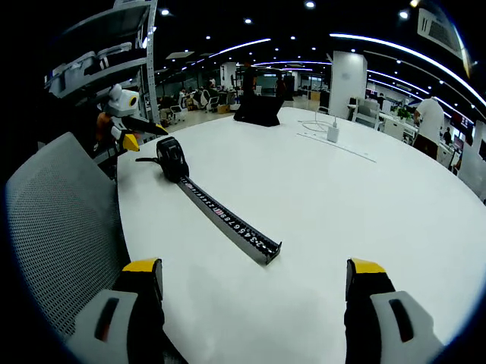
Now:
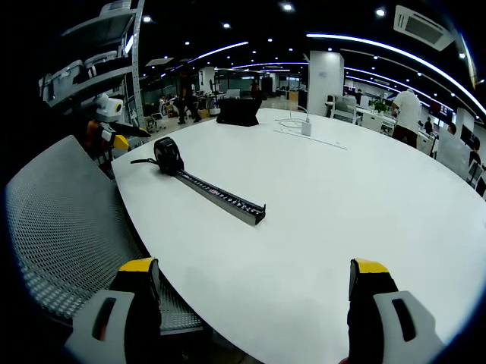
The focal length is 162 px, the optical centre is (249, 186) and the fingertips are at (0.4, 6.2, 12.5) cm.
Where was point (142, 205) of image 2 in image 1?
[138, 212]
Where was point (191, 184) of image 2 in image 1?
[194, 197]
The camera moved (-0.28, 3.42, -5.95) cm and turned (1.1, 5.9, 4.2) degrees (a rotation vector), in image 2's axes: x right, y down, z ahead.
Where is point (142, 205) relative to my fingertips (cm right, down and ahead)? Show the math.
Same point in image 1: (138, 212)
Lens distortion: too large to triangulate
Depth ≈ 27.1 cm
Right of the camera ≈ -21.4 cm
Down from the camera ≈ 3.7 cm
From the fingertips = (right, down, depth) - fingertips = (-21.4, 3.7, 27.1) - (0.4, 6.2, 12.5) = (-21.8, -2.5, 14.6) cm
Between the fingers? no
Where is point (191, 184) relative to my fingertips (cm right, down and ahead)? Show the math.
Same point in image 1: (194, 197)
Lens distortion: small
Corrected for the turn = (194, 197) rotated by (-1.1, -5.9, -4.2) degrees = (176, 205)
Shift in y = 205 - 184 = 21 px
Pixels from centre = 205 - 186 = 19 px
Depth = (focal length × move down - pixels from centre × move ahead) / shift = (162 × 3.42 - 19 × (-5.95)) / 21 = (554.04 - (-113.05)) / 21 = 667.09 / 21 = 31.8 cm
Right of the camera ≈ -11.8 cm
Down from the camera ≈ -0.5 cm
From the fingertips = (right, down, depth) - fingertips = (-11.8, -0.5, 31.8) - (0.4, 6.2, 12.5) = (-12.2, -6.7, 19.3) cm
Between the fingers? no
